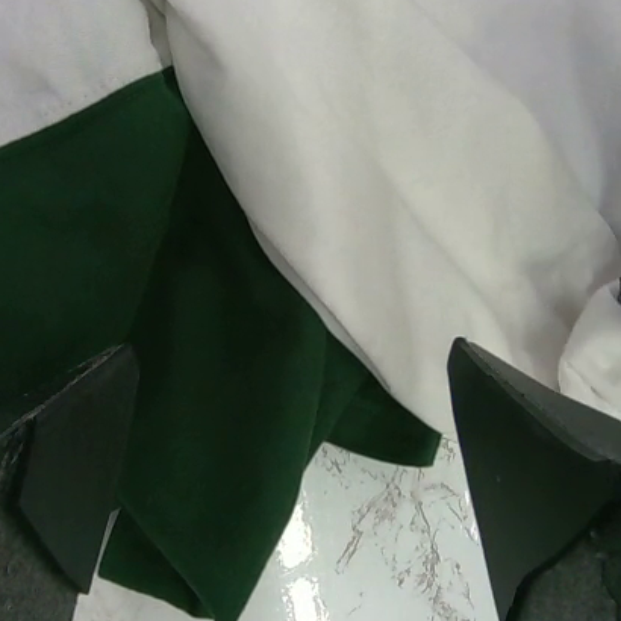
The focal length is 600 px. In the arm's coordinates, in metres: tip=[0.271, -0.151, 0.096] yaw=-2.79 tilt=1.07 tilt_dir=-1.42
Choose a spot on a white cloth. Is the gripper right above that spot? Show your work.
White cloth: at (440, 131)
Where the gripper would land: (234, 364)
Error right in the image ~ 0.076 m
Error up in the image ~ 0.089 m
Image right, in the arm's axes = (cos(yaw), sin(yaw)) = (cos(-2.79), sin(-2.79)) = (-0.939, -0.344)
Image up, in the arm's axes = (-sin(yaw), cos(yaw)) = (0.344, -0.939)
Move = error right * image right + error up * image up = 0.076 * (-0.939, -0.344) + 0.089 * (0.344, -0.939) = (-0.041, -0.110) m
Goal = tip + move = (0.271, -0.151) + (-0.041, -0.110) = (0.230, -0.261) m
Length of the move = sqrt((-0.041)**2 + (-0.110)**2) = 0.117 m
Lined up (within 0.02 m)? 0.117 >= 0.02, so no
